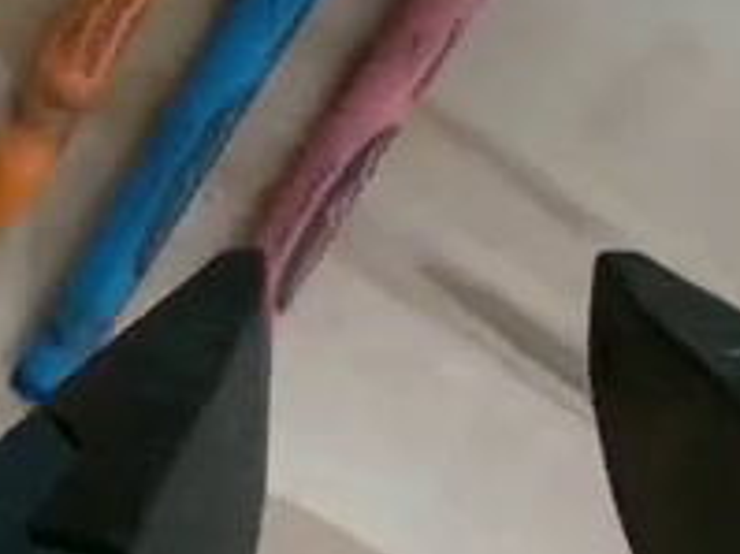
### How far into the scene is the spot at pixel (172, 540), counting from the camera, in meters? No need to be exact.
Depth: 0.07 m.

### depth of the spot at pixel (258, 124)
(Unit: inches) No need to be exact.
It's roughly 6 in from the lens.

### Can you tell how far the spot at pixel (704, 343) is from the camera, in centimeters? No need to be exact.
It's roughly 9 cm from the lens.

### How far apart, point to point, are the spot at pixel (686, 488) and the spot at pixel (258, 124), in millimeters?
About 82 mm.

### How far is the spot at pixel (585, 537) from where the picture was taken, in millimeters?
Roughly 196 mm.

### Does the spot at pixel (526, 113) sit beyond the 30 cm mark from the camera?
Nope.

